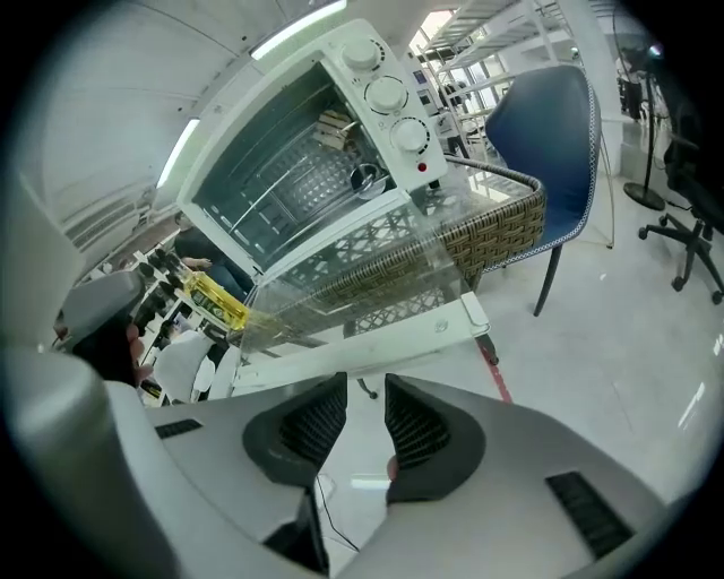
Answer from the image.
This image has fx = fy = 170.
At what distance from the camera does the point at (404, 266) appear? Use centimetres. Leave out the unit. 17.7
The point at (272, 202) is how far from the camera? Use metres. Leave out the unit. 0.429
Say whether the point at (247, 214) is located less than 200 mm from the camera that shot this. No
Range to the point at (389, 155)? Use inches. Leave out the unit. 7.6
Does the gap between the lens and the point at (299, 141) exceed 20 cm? Yes
